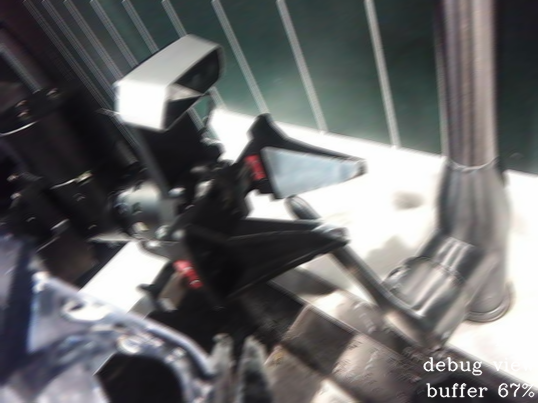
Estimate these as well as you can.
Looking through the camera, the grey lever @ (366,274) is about 22 centimetres away.
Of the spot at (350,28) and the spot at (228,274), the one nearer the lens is the spot at (228,274).
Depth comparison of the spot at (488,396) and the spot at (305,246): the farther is the spot at (488,396).
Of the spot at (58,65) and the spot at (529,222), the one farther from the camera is the spot at (58,65).
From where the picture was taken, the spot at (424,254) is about 23 centimetres away.
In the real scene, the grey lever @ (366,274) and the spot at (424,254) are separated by 4 centimetres, point to point.
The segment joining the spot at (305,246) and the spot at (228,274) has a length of 5 centimetres.
